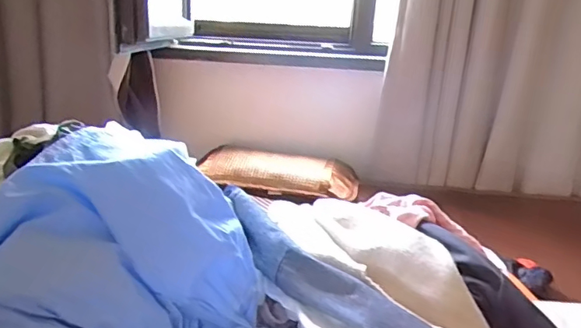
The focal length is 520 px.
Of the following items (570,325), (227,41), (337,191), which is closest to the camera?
(570,325)

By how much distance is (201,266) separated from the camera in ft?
1.905

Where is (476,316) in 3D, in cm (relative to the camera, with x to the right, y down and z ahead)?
(22.0, 18.1, 61.7)

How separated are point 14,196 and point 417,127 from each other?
1060 millimetres

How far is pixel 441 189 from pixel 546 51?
43.5 cm

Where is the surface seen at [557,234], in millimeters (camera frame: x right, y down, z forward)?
(605, 159, 1186)

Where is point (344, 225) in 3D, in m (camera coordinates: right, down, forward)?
(0.082, 0.095, 0.798)

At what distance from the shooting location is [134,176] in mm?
585

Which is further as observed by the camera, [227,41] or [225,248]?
[227,41]

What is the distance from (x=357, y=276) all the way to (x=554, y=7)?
0.998 meters

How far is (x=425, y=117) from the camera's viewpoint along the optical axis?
139.1cm

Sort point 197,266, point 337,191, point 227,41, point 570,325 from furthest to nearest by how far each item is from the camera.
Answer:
point 227,41
point 337,191
point 570,325
point 197,266

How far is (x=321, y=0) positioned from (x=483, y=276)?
4.404ft

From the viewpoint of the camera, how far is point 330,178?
4.293 feet

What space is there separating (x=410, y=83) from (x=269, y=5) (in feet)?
1.925

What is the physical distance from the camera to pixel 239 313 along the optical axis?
0.624m

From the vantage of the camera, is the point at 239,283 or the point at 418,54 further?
the point at 418,54

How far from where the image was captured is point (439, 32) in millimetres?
1304

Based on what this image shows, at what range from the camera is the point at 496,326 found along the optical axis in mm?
627

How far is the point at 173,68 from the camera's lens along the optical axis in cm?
132.8

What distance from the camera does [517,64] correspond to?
4.369 ft

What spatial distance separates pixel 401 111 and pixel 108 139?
85.6 cm

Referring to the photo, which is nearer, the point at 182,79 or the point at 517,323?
the point at 517,323
